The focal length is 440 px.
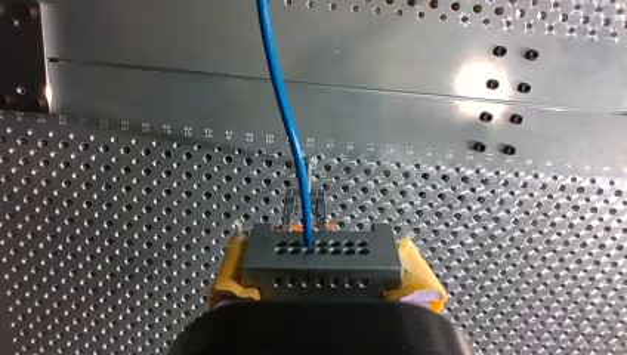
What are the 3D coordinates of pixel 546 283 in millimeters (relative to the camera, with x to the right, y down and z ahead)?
(253, 102, 491)

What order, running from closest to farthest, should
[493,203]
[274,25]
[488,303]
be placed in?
[274,25] < [493,203] < [488,303]

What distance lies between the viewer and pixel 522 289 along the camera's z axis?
49.0cm

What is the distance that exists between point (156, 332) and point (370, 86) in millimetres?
355

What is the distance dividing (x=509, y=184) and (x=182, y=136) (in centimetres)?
33.0

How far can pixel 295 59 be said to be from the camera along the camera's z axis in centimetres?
41.4

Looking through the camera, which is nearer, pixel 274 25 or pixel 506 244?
pixel 274 25

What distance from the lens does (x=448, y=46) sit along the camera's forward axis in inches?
16.23

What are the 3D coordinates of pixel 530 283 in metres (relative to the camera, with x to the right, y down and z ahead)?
(0.235, 0.102, 0.489)

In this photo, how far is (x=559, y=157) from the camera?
1.462 feet

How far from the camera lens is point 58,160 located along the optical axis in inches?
17.34

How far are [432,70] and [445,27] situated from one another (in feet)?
0.127

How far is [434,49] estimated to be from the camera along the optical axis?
1.355 ft

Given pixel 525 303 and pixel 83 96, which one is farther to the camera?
pixel 525 303

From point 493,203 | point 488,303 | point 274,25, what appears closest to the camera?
point 274,25

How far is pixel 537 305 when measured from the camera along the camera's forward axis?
1.631 ft

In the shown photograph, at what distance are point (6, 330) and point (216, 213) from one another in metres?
0.282

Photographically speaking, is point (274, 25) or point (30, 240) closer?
point (274, 25)

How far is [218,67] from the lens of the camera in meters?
0.415

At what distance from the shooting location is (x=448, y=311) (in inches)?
19.70

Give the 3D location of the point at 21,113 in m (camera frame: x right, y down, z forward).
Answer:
(-0.280, -0.073, 0.425)

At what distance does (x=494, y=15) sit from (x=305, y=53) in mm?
175

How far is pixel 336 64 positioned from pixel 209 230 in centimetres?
21.4
